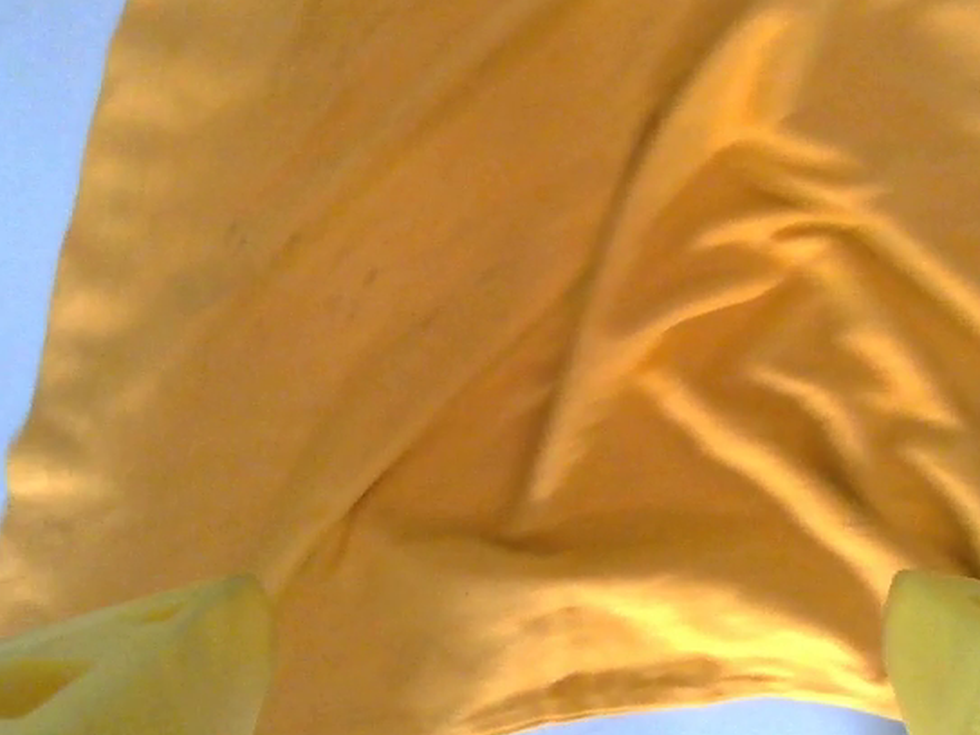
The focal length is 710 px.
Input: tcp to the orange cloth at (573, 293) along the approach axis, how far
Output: 15.7 centimeters
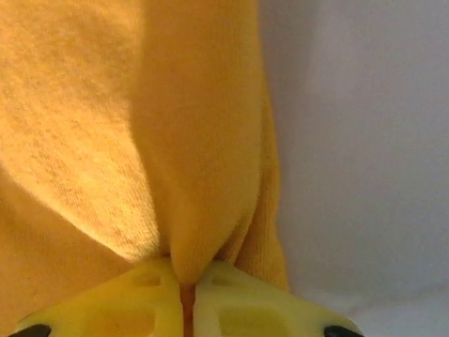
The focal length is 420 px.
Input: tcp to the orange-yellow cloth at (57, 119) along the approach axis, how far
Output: 2.1 centimeters
